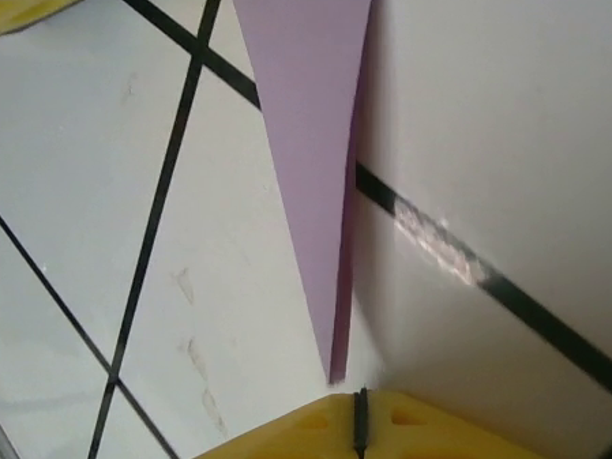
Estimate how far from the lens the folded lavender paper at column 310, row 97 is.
9.2 centimetres
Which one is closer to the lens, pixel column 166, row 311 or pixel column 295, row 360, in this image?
Pixel column 295, row 360
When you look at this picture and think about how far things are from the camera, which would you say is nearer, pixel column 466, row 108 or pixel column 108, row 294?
Pixel column 466, row 108
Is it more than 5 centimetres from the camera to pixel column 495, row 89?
Yes
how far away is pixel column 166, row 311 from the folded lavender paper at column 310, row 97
7.0 centimetres
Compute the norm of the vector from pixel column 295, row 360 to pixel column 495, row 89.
6.4 centimetres
